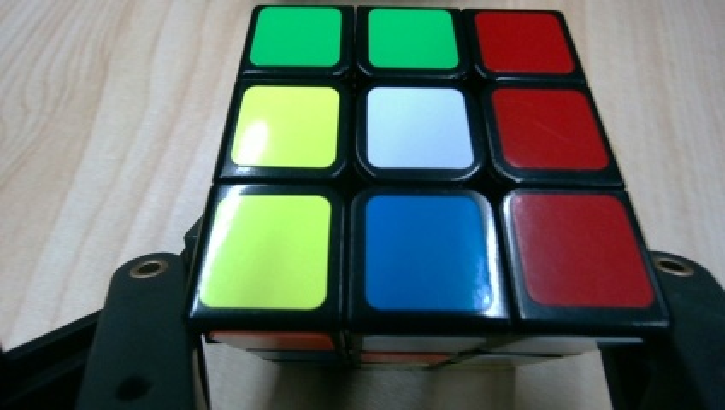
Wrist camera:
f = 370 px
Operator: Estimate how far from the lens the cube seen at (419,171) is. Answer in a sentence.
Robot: Looking through the camera, the cube seen at (419,171) is about 2.3 inches away.
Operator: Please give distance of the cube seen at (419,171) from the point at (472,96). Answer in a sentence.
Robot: The distance separating the cube seen at (419,171) and the point at (472,96) is roughly 0.7 inches.
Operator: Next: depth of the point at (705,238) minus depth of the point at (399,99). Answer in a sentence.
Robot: The additional distance from the camera to the point at (705,238), beyond the point at (399,99), is 1.7 inches.
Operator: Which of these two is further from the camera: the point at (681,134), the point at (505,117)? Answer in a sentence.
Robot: Between the point at (681,134) and the point at (505,117), the object deeper in the scene is the point at (681,134).
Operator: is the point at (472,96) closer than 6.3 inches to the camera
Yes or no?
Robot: yes
